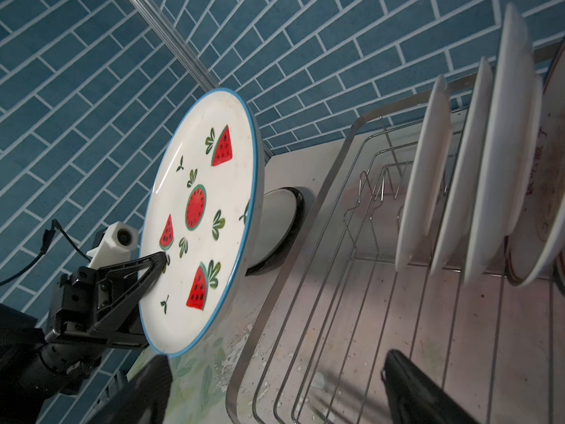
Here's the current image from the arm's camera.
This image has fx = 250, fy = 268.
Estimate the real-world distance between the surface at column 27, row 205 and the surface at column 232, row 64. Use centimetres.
About 56.5cm.
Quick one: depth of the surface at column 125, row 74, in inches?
About 24.7in.
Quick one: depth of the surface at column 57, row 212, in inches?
Around 21.2in.
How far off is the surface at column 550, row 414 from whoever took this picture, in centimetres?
The surface at column 550, row 414 sits about 18.4cm away.
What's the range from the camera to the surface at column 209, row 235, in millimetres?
About 184mm.
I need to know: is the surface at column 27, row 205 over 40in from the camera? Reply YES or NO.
NO
